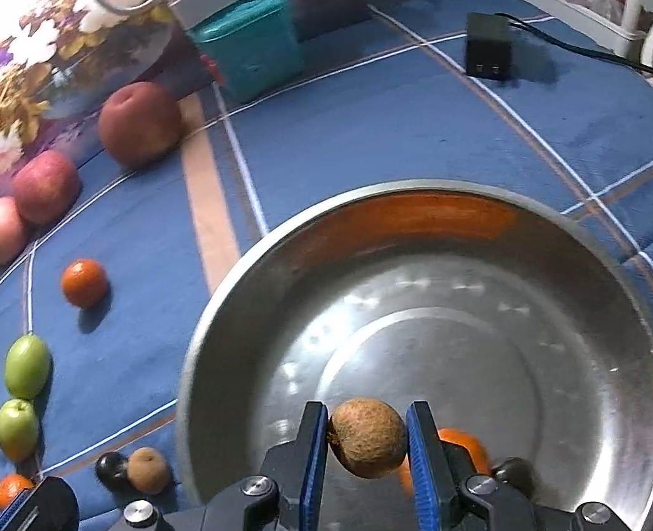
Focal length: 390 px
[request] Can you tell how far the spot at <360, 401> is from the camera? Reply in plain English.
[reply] The estimated depth of the spot at <360, 401> from the camera is 0.110 metres.
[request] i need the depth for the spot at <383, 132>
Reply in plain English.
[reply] Measured from the camera, the spot at <383, 132> is 0.263 metres away.
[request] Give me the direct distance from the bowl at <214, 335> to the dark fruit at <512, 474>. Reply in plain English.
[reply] Measured in 3D, the distance from the bowl at <214, 335> to the dark fruit at <512, 474> is 0.151 metres.
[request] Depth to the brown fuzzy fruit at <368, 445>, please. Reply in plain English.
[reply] The camera sees the brown fuzzy fruit at <368, 445> at a depth of 0.100 metres.
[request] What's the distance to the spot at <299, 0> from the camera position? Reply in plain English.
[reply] The spot at <299, 0> is at a depth of 0.330 metres.
